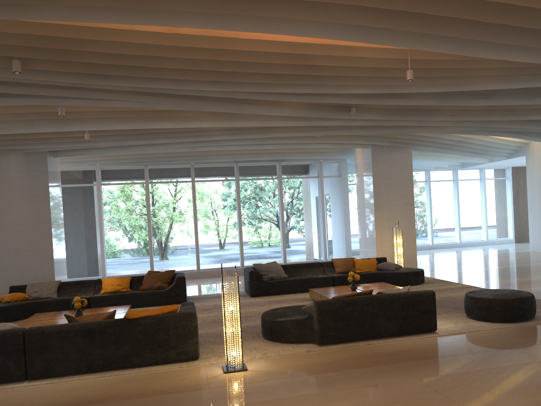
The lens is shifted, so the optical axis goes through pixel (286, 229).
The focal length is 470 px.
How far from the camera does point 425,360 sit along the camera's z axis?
17.0 ft

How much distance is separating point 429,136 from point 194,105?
7.92 meters

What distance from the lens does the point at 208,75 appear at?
20.9ft

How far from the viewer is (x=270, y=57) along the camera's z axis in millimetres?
6296

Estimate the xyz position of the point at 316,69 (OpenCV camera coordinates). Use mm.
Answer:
(426, -2280, 6658)

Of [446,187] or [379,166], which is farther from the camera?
[446,187]

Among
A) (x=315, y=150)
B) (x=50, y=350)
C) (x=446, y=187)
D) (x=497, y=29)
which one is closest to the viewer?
(x=50, y=350)

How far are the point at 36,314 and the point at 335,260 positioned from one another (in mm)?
6294

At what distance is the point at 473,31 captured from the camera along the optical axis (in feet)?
17.6

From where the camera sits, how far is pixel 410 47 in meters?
5.34

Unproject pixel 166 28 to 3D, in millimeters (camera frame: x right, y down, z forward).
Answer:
(-1418, -2383, 5535)

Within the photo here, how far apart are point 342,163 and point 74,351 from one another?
11.7 metres

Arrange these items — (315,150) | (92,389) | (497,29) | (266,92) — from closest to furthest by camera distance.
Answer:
(92,389), (497,29), (266,92), (315,150)

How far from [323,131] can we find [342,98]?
2681mm

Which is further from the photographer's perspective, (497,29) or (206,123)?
(206,123)

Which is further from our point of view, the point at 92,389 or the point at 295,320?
the point at 295,320

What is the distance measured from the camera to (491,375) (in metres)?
4.60

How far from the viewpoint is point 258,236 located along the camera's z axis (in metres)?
15.1

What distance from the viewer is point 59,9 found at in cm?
416

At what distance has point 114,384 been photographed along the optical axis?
195 inches

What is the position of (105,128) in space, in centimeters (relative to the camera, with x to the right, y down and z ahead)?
(-338, -189, 875)

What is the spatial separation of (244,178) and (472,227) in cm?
1176

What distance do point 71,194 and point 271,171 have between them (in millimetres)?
6086
